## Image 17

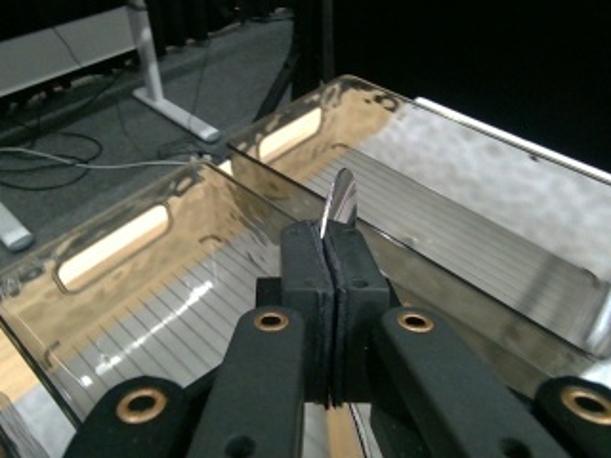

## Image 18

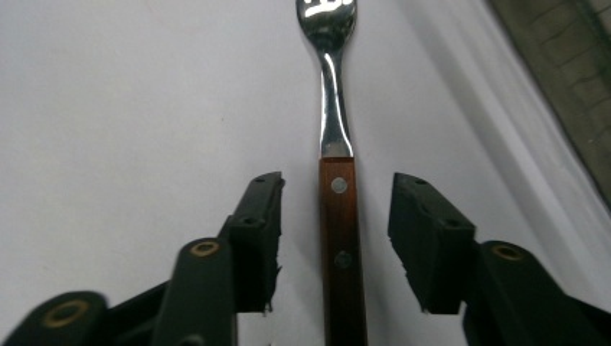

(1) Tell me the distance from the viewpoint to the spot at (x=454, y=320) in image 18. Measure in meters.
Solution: ~0.12 meters
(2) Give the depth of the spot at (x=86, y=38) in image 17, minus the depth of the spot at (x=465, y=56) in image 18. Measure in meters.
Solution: 1.28 meters
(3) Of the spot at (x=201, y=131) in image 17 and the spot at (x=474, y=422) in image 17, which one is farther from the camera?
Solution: the spot at (x=201, y=131) in image 17
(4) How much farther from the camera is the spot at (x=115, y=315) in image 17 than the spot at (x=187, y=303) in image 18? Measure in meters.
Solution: 0.23 meters
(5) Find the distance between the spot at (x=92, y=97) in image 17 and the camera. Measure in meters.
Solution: ~1.71 meters
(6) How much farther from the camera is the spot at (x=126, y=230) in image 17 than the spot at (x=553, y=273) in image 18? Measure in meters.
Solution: 0.14 meters
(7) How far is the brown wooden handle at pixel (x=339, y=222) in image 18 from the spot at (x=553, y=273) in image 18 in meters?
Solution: ~0.09 meters
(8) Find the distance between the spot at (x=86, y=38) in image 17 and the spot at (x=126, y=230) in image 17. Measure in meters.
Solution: ~1.48 meters
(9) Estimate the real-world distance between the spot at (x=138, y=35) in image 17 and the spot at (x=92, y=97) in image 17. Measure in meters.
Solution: ~0.40 meters
